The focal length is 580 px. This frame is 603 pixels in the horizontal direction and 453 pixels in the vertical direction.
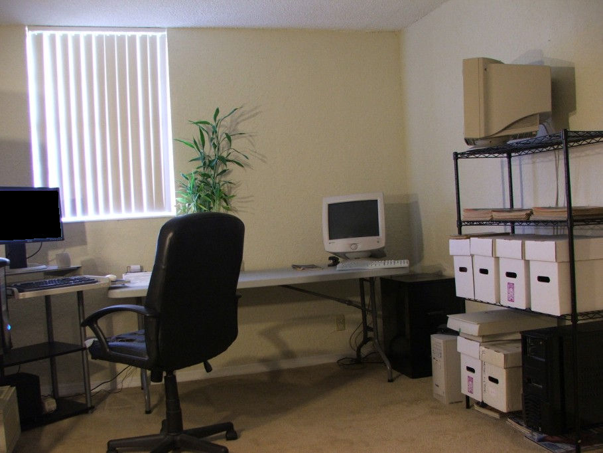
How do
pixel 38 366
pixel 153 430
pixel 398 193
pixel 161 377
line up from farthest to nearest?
pixel 398 193
pixel 38 366
pixel 153 430
pixel 161 377

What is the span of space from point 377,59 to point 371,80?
164 millimetres

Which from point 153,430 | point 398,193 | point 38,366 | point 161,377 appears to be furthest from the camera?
point 398,193

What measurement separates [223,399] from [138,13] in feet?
8.19

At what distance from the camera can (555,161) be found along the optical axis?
2979mm

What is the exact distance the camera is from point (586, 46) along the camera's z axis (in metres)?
2.73

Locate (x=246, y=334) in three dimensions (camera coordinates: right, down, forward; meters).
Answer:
(-0.40, 0.78, 4.20)

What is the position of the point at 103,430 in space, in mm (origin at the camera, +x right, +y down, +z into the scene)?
(-1073, 1103, 3158)

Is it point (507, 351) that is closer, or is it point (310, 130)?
point (507, 351)

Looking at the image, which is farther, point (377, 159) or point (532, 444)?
point (377, 159)

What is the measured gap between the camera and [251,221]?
4207 millimetres

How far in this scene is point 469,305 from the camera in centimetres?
381

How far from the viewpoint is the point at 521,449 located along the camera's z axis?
2.62m

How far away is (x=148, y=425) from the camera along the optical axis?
10.6 ft

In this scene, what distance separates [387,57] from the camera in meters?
4.47

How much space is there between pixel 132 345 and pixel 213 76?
2.24 meters

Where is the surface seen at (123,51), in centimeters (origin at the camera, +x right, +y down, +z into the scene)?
(-123, -121, 403)

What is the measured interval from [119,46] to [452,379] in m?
3.06

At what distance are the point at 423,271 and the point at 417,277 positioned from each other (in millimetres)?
461

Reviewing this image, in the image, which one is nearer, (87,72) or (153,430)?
(153,430)

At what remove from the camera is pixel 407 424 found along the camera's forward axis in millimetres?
2996

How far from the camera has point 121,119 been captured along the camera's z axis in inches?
158

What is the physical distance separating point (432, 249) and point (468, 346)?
1.26 m
